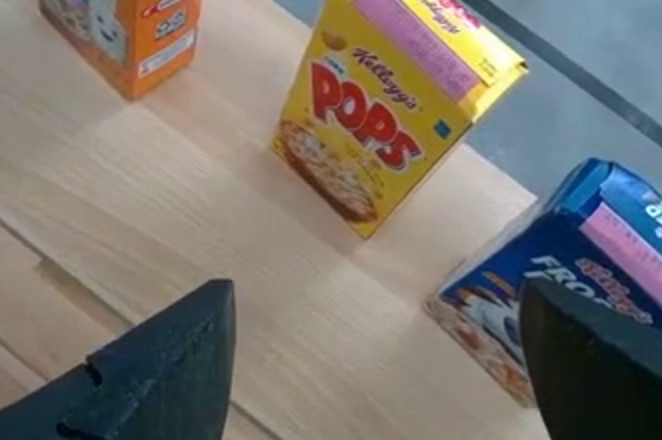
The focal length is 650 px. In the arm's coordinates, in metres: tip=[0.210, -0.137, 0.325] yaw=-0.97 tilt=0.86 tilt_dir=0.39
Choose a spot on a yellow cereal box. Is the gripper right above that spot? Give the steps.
Yellow cereal box: at (407, 71)
Where the gripper would land: (240, 437)
Gap right in the image ≈ 0.041 m
Gap up in the image ≈ 0.118 m
Image right, in the arm's axes = (cos(yaw), sin(yaw)) = (cos(-0.97), sin(-0.97)) = (0.565, -0.825)
Image up, in the arm's axes = (-sin(yaw), cos(yaw)) = (0.825, 0.565)
Move = gap right × image right + gap up × image up = 0.041 × (0.565, -0.825) + 0.118 × (0.825, 0.565) = (0.121, 0.033) m
Target = tip + move = (0.210, -0.137) + (0.121, 0.033) = (0.331, -0.104) m
Distance to move = √(0.121² + 0.033²) = 0.125 m
Lined up (within 0.02 m)? 0.125 ≥ 0.02, so no
